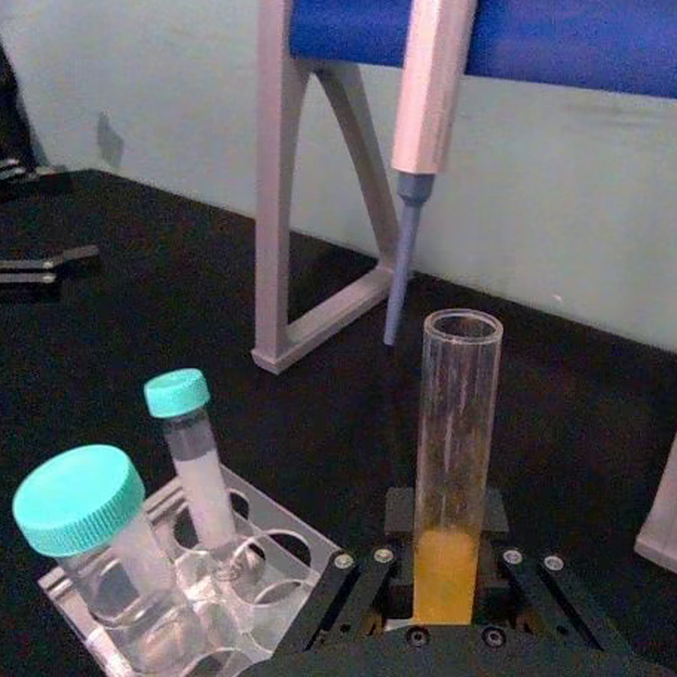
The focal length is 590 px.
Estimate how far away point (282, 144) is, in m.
0.357
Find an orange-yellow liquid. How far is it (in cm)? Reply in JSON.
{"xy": [444, 554], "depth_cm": 13.6}
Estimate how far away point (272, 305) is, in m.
0.402
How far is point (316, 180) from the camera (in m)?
0.562
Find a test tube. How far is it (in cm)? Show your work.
Position in the image: (438, 521)
Opposite edges: (417, 464), (485, 469)
Size in pixels = √((485 − 417)² + (469 − 464)²) = 68 px
True size ≈ 1.5 cm
Distance = focal length × true size ÷ size in pixels = 590 × 1.5 ÷ 68 = 13.0 cm
